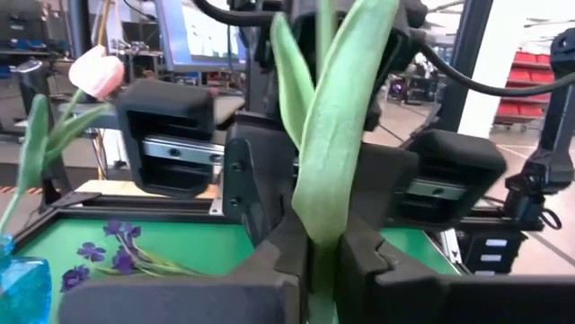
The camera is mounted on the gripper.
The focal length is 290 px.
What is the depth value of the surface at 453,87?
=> 51.1 cm.
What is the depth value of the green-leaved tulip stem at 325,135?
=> 8.3 cm.
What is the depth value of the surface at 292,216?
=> 9.2 cm.
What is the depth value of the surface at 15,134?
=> 327.7 cm.
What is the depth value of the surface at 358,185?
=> 12.8 cm.
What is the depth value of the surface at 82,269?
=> 41.5 cm.
